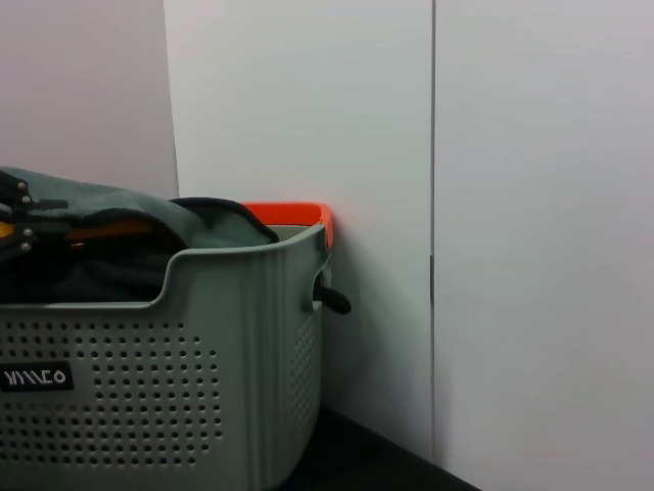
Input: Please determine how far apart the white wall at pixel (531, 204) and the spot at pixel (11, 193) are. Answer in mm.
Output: approximately 372 mm
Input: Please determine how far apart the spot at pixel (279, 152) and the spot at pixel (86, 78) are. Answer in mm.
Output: approximately 249 mm
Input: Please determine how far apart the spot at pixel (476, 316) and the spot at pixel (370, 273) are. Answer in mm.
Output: approximately 121 mm
